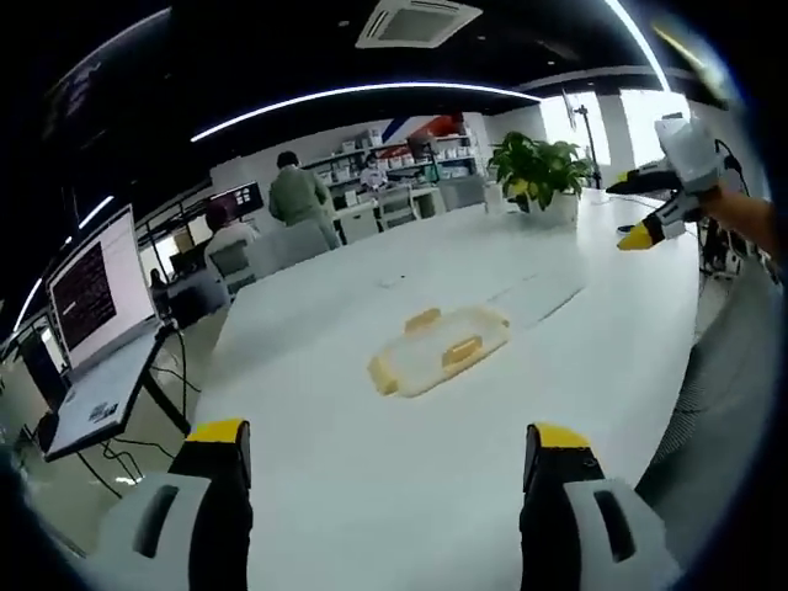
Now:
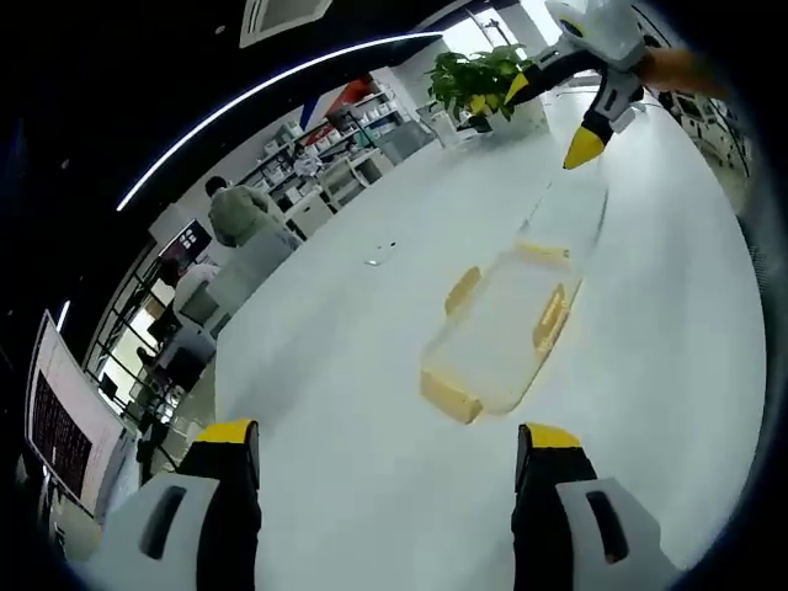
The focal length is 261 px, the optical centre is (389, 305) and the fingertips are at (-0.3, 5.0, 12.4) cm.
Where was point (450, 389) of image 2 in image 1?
[383, 372]
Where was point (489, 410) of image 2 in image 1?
[400, 392]
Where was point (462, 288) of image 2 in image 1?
[422, 319]
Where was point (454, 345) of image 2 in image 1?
[401, 351]
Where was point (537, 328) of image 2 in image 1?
[447, 352]
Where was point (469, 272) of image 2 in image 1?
[431, 310]
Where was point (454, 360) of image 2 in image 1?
[395, 359]
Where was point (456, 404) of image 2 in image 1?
[382, 381]
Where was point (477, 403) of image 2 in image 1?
[392, 384]
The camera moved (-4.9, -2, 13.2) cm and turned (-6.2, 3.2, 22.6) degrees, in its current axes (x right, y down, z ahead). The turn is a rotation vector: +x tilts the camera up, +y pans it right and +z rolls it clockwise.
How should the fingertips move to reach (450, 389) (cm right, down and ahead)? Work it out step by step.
Same point in image 1: (383, 372)
Lens distortion: small
Corrected for the turn = (383, 372) rotated by (6.2, -3.2, -22.6) degrees = (389, 343)
Parallax in x = 389 - 450 = -61 px
Pixels from centre = 389 - 389 = 0 px
Depth = (focal length * move right - pixels from centre * move ahead) / parallax = (261 * (-4.9) - 0 * 13.2) / (-61) = (-1278.9 - 0) / (-61) = -1278.9 / (-61) = 21.0 cm
Right of the camera: about 5.2 cm
Down from the camera: about 7.2 cm
From the fingertips = (right, down, depth) - fingertips = (5.2, 7.2, 21.0) - (-0.3, 5.0, 12.4) = (5.5, 2.2, 8.6) cm
Is that point where the fingertips would close? no
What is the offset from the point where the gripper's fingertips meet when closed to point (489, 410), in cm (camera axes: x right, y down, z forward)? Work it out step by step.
Same point in image 1: (400, 392)
Lens distortion: too large to triangulate
Depth: about 18.4 cm
Right of the camera: about 8.0 cm
Down from the camera: about 8.4 cm
From the fingertips = (right, down, depth) - fingertips = (8.0, 8.4, 18.4) - (-0.3, 5.0, 12.4) = (8.3, 3.4, 6.0) cm
Is that point where the fingertips would close? no
